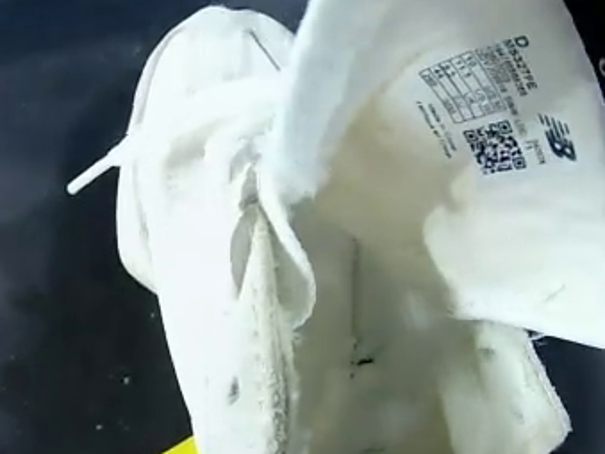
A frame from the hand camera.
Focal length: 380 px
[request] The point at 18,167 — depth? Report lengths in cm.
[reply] Around 15.7 centimetres
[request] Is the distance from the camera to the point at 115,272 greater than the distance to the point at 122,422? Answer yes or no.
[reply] Yes
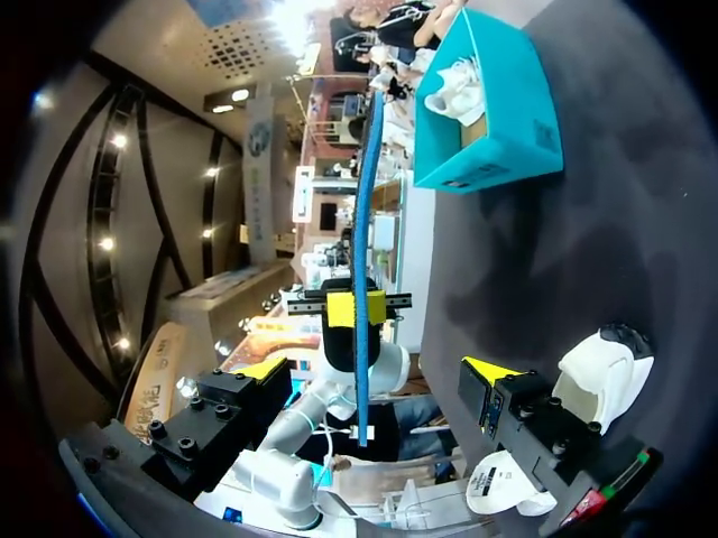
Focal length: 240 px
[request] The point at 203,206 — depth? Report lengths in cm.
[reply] Around 506.1 centimetres
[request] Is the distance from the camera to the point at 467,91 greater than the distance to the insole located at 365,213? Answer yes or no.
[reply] Yes
